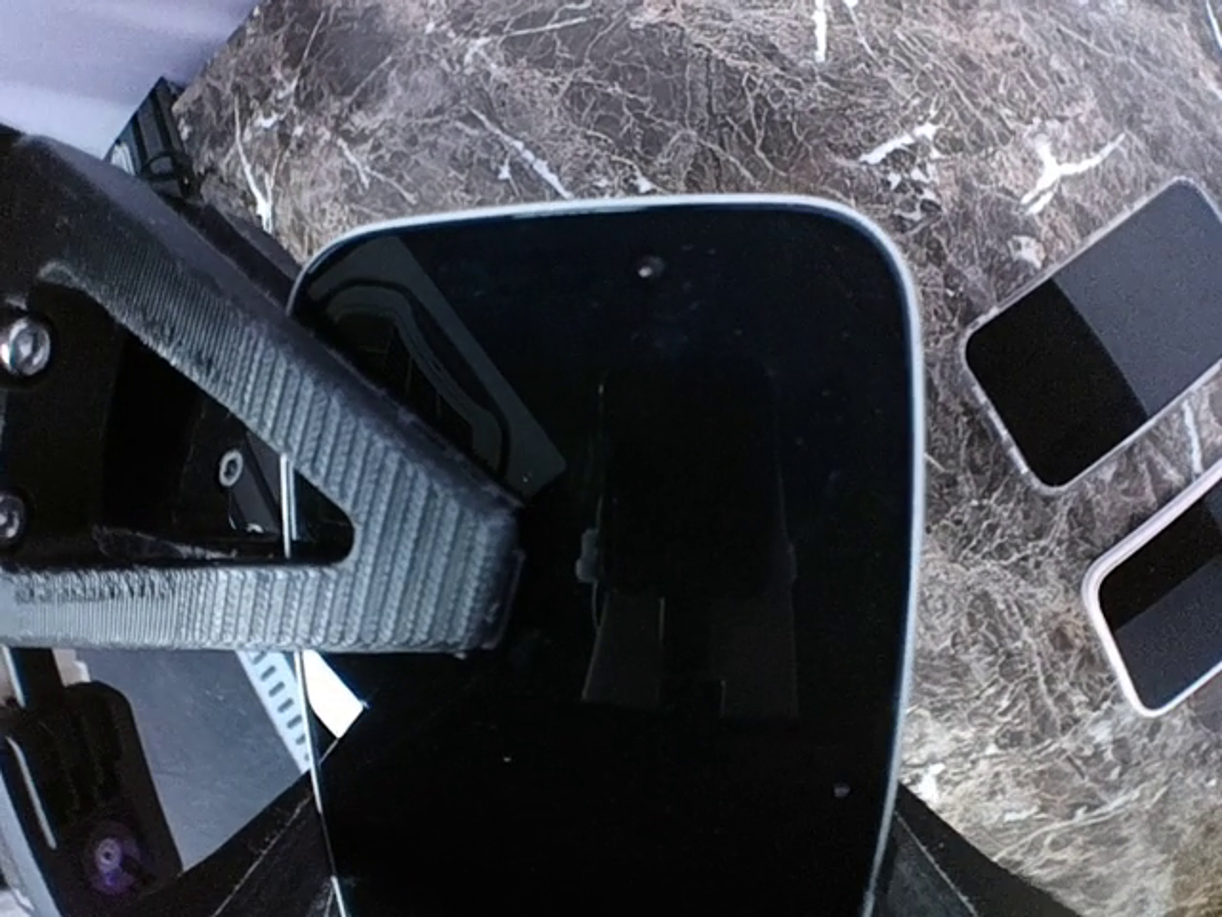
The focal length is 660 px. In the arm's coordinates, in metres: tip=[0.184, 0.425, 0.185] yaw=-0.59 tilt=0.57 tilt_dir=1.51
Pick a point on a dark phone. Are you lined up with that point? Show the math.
Dark phone: at (1096, 348)
Going straight down, the gripper lands at: (595, 793)
Offset right in the image ≈ 0.153 m
Offset up in the image ≈ 0.097 m
Image right, in the arm's axes = (cos(yaw), sin(yaw)) = (cos(-0.59), sin(-0.59)) = (0.831, -0.556)
Image up, in the arm's axes = (-sin(yaw), cos(yaw)) = (0.556, 0.831)
Move = offset right * image right + offset up * image up = 0.153 * (0.831, -0.556) + 0.097 * (0.556, 0.831) = (0.181, -0.004) m
Target = tip + move = (0.184, 0.425) + (0.181, -0.004) = (0.365, 0.421) m
Distance to move = sqrt(0.181^2 + (-0.004)^2) = 0.181 m
Lined up (within 0.02 m)? 0.181 >= 0.02, so no
